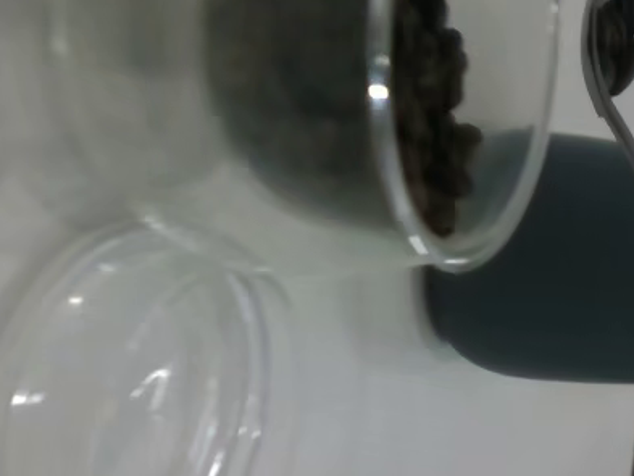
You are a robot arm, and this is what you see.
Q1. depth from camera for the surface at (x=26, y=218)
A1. The depth is 20.1 cm.

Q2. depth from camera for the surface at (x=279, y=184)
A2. The depth is 19.8 cm.

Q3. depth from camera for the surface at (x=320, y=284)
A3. The depth is 30.1 cm.

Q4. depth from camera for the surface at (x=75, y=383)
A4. The depth is 21.6 cm.

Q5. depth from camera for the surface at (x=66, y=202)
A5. The depth is 20.9 cm.

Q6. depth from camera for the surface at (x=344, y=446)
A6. The depth is 32.4 cm.

